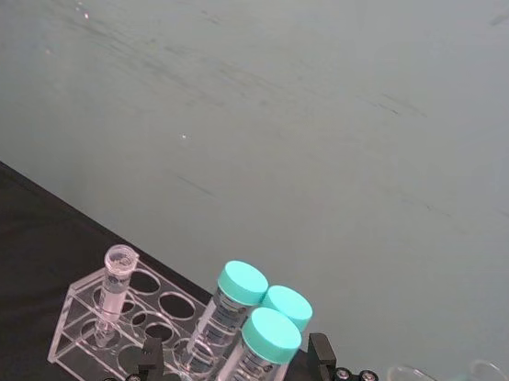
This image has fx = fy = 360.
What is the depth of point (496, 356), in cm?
66.4
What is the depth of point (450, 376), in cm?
70.8
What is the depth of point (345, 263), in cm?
72.4
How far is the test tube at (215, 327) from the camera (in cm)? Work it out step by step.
Real size ≈ 8.9 cm
Edge pixels: (188, 375), (252, 266)
Size in pixels = √((252 − 188)² + (375 − 266)²) = 126 px
Distance from the camera = focal length × real size / size in pixels = 360 × 8.9 / 126 = 25.4 cm
